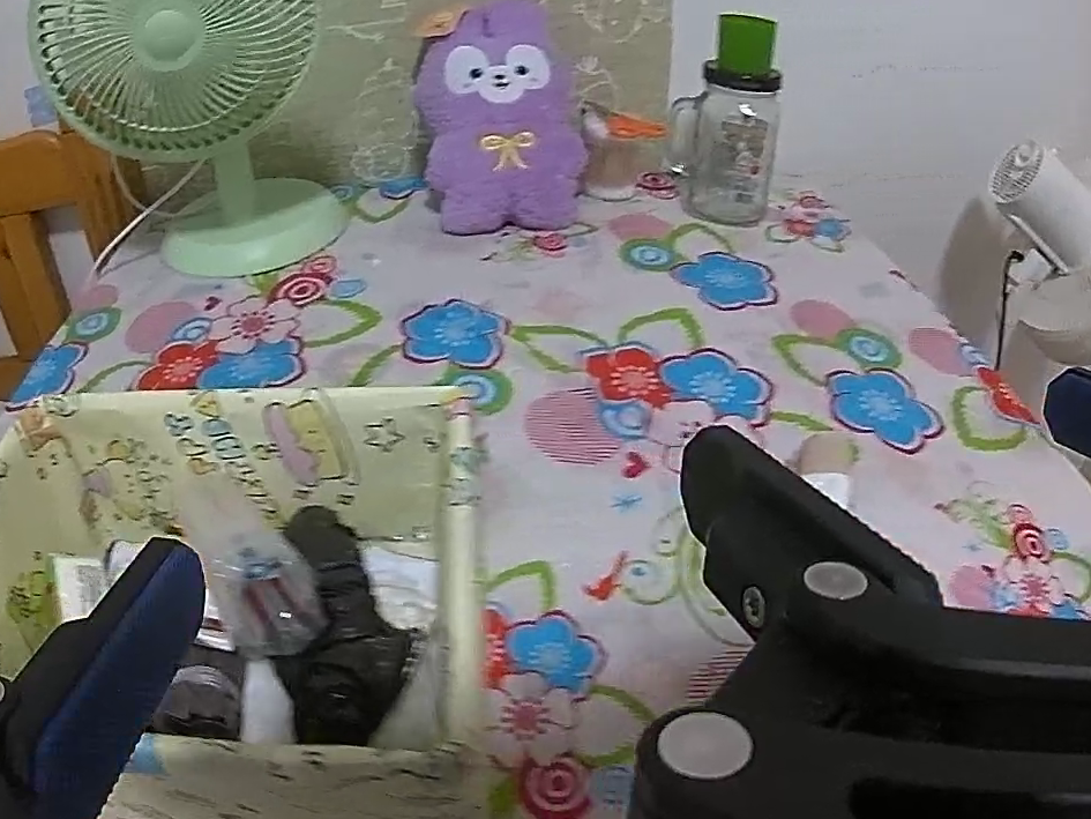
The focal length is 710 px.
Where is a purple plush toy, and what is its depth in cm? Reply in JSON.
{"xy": [508, 157], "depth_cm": 57.4}
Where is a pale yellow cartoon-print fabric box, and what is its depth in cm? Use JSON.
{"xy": [84, 470], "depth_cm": 28.2}
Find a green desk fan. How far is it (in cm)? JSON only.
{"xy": [174, 6], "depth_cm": 39.2}
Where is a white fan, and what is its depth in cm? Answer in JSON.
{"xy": [1060, 209], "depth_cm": 59.9}
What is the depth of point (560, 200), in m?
0.60
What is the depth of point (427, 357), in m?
0.45
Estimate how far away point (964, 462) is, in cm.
35.3
